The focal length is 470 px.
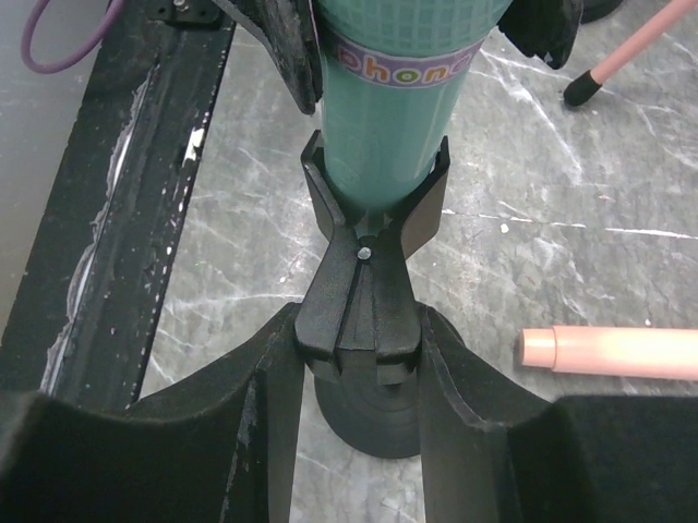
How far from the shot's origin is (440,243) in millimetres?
360

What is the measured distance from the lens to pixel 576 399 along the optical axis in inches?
1.33

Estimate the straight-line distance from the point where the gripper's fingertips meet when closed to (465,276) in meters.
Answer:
0.218

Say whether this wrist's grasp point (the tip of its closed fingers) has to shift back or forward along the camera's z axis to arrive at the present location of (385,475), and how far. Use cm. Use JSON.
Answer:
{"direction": "forward", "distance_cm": 17.1}

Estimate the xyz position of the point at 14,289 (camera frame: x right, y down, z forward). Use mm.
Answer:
(-266, 22, 392)

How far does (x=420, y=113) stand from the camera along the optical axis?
0.105m

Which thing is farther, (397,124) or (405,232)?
(405,232)

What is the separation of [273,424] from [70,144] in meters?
0.419

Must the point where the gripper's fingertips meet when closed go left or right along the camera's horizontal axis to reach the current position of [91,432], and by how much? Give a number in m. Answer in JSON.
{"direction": "left", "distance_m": 0.027}

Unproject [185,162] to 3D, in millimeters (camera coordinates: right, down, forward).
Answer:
(-137, -83, 407)

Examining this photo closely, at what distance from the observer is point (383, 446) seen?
0.322 meters

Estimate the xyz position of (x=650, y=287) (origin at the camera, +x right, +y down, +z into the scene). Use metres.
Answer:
(0.221, 0.019, 0.331)

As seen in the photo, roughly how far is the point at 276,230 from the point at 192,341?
10.6cm

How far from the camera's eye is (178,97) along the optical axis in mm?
425

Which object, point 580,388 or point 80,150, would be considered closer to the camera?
point 580,388

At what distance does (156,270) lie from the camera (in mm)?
383

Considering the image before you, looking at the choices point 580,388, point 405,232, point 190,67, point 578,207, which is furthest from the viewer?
point 190,67

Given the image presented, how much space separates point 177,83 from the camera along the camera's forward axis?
16.90 inches

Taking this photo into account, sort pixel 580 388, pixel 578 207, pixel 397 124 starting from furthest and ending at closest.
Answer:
pixel 578 207 > pixel 580 388 > pixel 397 124

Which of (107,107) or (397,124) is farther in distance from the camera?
(107,107)

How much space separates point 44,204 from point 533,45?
432mm

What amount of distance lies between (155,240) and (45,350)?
115 millimetres

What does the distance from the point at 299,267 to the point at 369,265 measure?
23.2cm

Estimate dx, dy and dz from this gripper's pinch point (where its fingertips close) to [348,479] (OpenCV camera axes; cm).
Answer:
(-0.4, 13.1, 17.4)

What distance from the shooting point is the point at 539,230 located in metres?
0.353

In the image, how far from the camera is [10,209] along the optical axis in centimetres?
41.3

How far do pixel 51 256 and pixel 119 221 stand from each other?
0.059 meters
